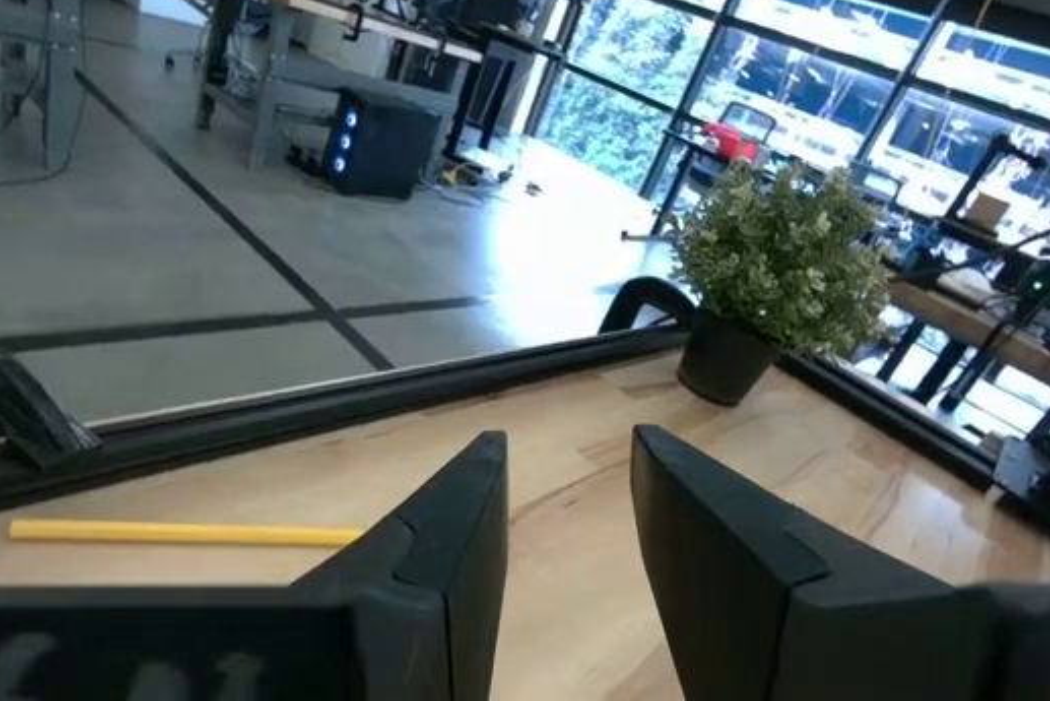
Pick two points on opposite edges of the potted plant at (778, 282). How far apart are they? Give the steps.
Actual size ≈ 14.9 cm
Endpoints: (690, 286), (884, 278)
Apparent size = sqrt((884 - 690)^2 + (286 - 278)^2) = 194 px
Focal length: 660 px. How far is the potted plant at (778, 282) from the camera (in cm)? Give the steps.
Depth = focal length * actual size / apparent size = 660 * 14.9 / 194 = 50.7 cm
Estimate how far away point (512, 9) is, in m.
3.487
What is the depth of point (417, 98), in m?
3.386
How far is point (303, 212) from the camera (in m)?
2.902
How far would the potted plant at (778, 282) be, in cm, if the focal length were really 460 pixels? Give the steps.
Depth = focal length * actual size / apparent size = 460 * 14.9 / 194 = 35.3 cm
